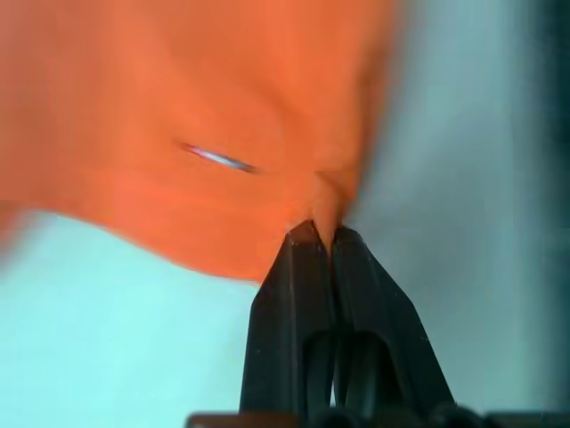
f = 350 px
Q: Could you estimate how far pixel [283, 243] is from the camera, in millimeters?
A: ~81 mm
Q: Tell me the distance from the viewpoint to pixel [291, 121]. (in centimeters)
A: ~11.8 cm
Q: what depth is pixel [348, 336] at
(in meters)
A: ~0.063 m
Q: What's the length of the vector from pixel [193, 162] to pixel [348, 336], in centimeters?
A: ~9.7 cm
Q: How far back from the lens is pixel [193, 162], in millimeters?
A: ~136 mm
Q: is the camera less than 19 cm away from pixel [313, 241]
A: yes
